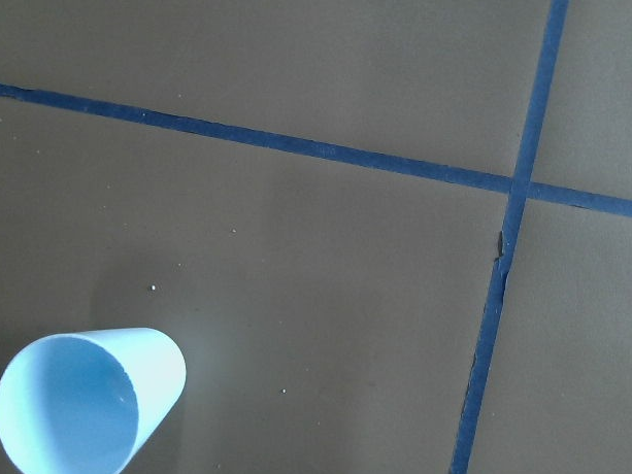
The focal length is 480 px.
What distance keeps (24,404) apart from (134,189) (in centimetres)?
14.1

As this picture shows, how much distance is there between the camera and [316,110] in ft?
0.998

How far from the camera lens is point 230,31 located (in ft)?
1.021

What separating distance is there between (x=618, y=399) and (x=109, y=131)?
36.2 cm

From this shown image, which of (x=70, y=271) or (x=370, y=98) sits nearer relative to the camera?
(x=370, y=98)

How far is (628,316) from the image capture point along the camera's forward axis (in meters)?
0.282

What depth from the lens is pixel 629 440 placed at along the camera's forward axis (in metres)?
0.281

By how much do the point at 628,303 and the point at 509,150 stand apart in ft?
0.377

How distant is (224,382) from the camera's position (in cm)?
30.9

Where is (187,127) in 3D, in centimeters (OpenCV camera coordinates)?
(-8.4, -7.2, 31.4)

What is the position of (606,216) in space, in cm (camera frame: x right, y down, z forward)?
(17.4, -1.2, 28.4)

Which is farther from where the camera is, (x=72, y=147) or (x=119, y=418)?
(x=72, y=147)

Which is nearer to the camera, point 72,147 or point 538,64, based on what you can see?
point 538,64

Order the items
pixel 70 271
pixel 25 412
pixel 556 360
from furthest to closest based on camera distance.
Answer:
pixel 70 271
pixel 556 360
pixel 25 412

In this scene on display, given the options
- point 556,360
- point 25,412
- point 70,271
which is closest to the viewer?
point 25,412

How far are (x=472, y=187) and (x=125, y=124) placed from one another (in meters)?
0.229

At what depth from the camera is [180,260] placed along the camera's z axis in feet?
1.028

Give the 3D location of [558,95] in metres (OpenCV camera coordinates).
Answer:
(0.147, -0.086, 0.288)

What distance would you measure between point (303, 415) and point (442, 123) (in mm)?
204

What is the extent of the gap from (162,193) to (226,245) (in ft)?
0.182

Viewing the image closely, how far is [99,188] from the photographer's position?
1.050 feet

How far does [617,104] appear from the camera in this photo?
284mm

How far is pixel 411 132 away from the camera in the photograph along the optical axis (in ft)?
0.975
